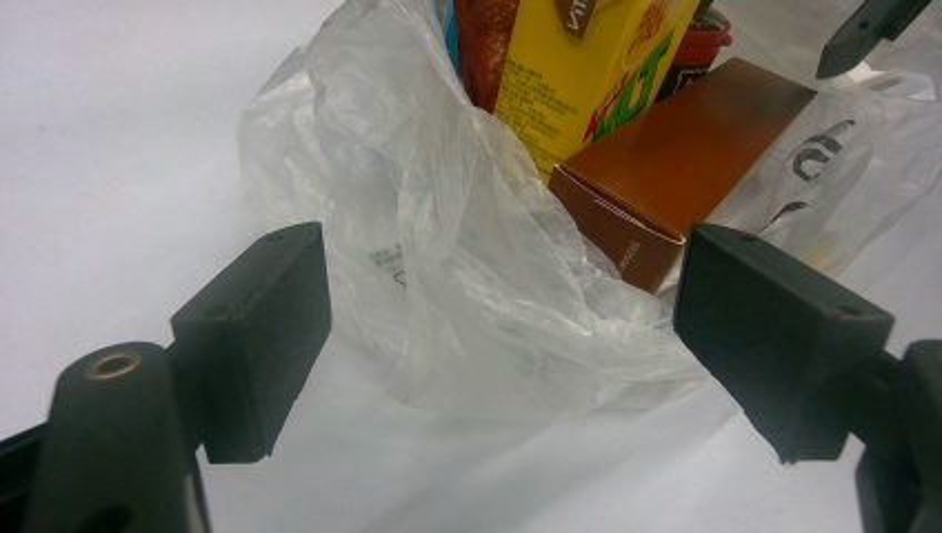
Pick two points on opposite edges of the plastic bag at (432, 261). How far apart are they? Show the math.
Real size ≈ 8.5 cm
Edge pixels: (345, 330), (538, 180)
Apparent size = sqrt((538 - 345)^2 + (330 - 180)^2) = 244 px
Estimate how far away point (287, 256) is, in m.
0.085
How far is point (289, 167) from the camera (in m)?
0.182
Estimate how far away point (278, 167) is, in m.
0.181
